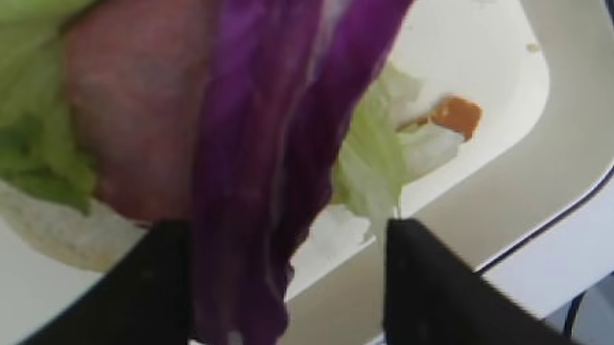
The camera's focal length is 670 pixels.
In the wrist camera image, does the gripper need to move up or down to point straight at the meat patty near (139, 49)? up
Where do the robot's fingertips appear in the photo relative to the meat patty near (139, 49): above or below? below
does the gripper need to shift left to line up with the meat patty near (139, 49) yes
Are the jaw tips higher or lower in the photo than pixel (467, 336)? higher
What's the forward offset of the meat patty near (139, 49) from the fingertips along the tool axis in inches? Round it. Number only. 1
